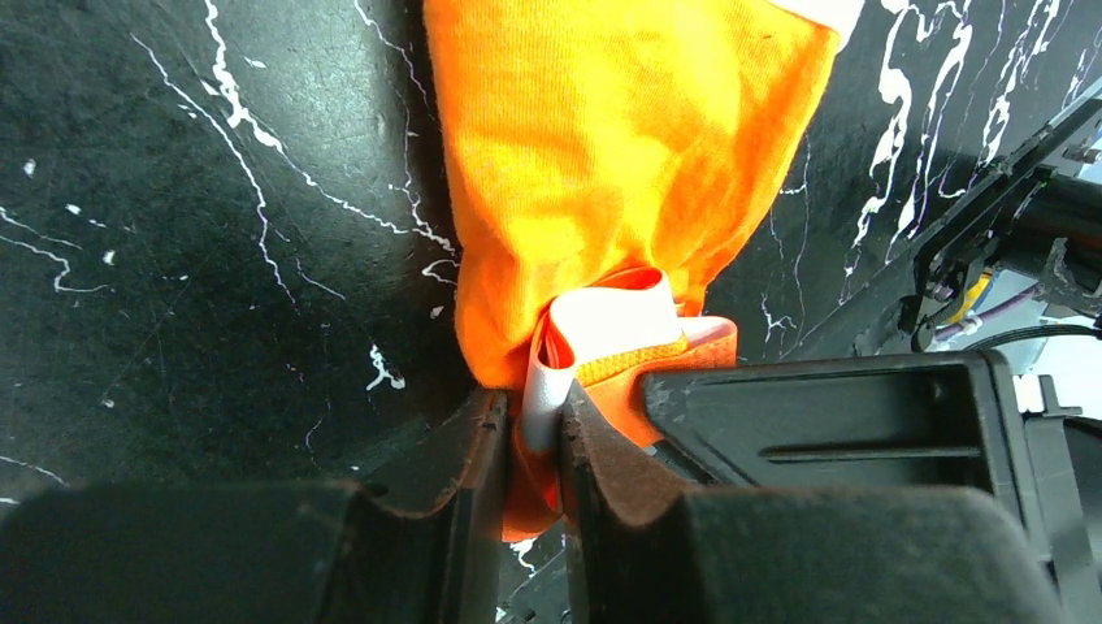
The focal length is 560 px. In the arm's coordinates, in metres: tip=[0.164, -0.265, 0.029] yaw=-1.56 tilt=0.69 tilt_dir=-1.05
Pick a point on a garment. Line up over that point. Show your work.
Garment: pixel (629, 104)
Going straight down, the gripper lands at: (501, 357)
Offset right in the image ≈ 0.021 m
Offset up in the image ≈ 0.070 m
Image right, in the arm's axes = (cos(yaw), sin(yaw)) = (cos(-1.56), sin(-1.56)) = (0.011, -1.000)
Image up, in the arm's axes = (-sin(yaw), cos(yaw)) = (1.000, 0.011)
Move = offset right × image right + offset up × image up = 0.021 × (0.011, -1.000) + 0.070 × (1.000, 0.011) = (0.070, -0.020) m
New position = tip + move = (0.164, -0.265) + (0.070, -0.020) = (0.234, -0.285) m
Distance to move = √(0.070² + (-0.020)²) = 0.073 m
Lined up already (within 0.02 m)? 0.073 ≥ 0.02, so no
